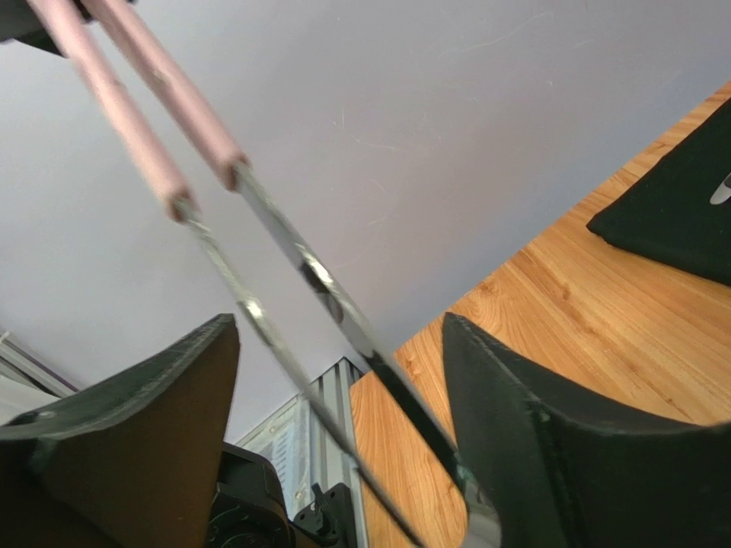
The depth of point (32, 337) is 0.608 m.
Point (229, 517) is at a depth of 0.313 m.
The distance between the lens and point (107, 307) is 0.602 m.
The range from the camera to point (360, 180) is 0.574 m.
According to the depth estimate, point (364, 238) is 0.602 m from the camera.
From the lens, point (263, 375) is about 0.673 m away.
